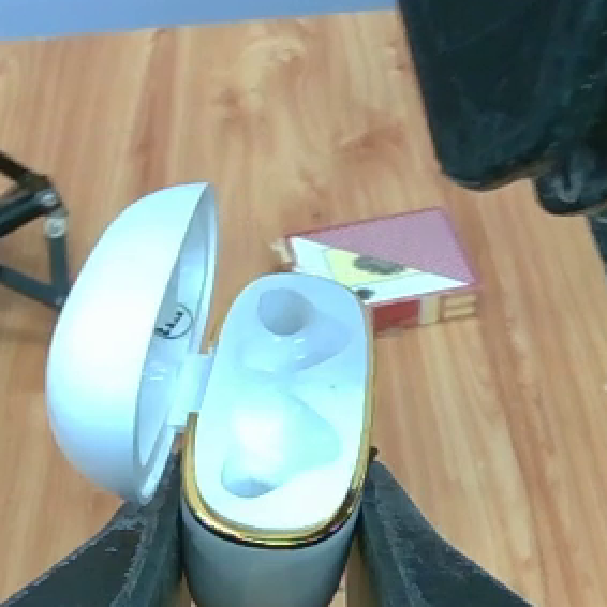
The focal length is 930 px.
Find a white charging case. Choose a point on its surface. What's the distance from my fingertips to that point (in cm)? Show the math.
Where the fingertips would meet: at (273, 475), depth ≈ 14.9 cm
White charging case: at (262, 400), depth ≈ 12.0 cm
Ahead = object depth − fingertip depth = 12.0 − 14.9 = -2.9 cm
Right of the fingertips ≈ -0.1 cm
Down from the fingertips ≈ -1.3 cm
Distance = √(ahead² + right² + down²) = √((-2.9)² + (-0.1)² + (-1.3)²) = 3.2 cm
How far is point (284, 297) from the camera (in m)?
0.137
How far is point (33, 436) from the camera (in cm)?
45.2
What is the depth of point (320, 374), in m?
0.123
